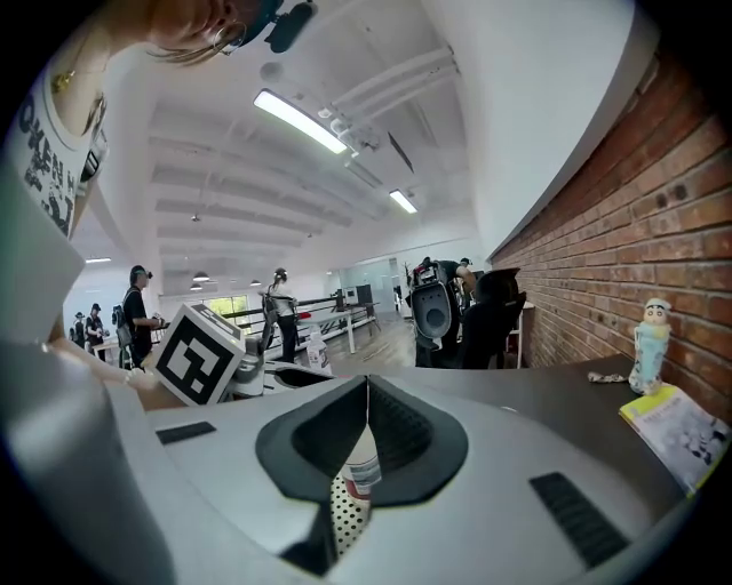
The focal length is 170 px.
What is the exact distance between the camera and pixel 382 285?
5285 mm

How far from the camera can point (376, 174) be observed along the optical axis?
2359mm

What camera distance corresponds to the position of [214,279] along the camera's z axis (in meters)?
4.438

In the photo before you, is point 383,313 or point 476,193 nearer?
point 476,193

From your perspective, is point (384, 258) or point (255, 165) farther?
point (384, 258)

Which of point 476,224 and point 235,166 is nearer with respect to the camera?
point 235,166

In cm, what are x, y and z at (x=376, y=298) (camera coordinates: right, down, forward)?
(26.4, 22.7, 532.3)

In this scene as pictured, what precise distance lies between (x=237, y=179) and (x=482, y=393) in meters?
4.448

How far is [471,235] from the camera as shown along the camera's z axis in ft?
13.040

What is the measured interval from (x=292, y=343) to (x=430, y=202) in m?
4.624

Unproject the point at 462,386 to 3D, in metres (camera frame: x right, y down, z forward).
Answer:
(0.288, 0.292, 0.452)

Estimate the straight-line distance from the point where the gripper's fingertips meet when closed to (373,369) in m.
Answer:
0.642

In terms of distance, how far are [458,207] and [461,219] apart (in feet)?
1.213

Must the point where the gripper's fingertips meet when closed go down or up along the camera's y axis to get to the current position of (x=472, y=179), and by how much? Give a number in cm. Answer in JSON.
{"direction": "up", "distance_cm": 213.0}

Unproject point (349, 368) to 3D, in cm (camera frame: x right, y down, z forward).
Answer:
(-8.5, 34.5, 73.2)

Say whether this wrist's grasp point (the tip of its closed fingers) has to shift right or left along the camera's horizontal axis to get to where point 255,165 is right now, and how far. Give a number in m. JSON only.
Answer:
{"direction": "left", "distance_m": 1.925}

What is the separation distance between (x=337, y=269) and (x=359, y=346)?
324.2 centimetres

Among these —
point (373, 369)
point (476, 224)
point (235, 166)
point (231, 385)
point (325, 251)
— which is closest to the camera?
point (231, 385)

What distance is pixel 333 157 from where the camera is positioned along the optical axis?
253.9 centimetres

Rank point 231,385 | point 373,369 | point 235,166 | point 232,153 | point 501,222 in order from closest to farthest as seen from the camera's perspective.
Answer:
point 231,385 < point 373,369 < point 501,222 < point 232,153 < point 235,166

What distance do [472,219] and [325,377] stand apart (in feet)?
16.553

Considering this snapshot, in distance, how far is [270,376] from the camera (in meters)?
0.152

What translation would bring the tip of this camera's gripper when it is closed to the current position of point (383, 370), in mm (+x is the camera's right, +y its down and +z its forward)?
(69, 268, 554)

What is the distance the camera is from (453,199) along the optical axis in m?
3.938

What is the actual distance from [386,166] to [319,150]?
1190 mm

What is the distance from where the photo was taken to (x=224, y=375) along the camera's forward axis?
0.096 meters

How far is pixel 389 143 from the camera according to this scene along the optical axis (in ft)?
5.663
